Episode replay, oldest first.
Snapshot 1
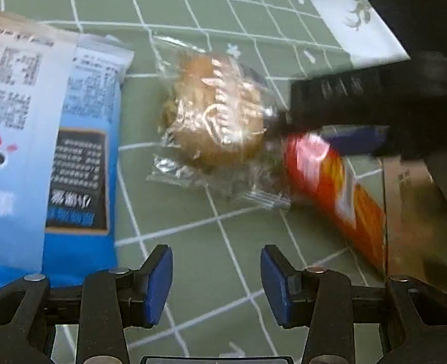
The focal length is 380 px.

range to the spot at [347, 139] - 0.237 m
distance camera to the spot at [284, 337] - 0.208 m
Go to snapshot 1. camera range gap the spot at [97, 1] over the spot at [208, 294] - 0.044 m
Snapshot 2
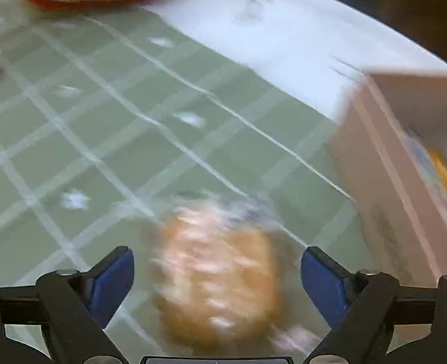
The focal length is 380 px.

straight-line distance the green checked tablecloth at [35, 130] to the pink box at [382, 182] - 0.238 m
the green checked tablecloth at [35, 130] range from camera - 0.259 m
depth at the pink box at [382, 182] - 0.199 m
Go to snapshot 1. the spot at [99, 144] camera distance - 0.178 m
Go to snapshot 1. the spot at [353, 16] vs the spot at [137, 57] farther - the spot at [353, 16]
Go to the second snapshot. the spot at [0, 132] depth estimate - 0.255 m
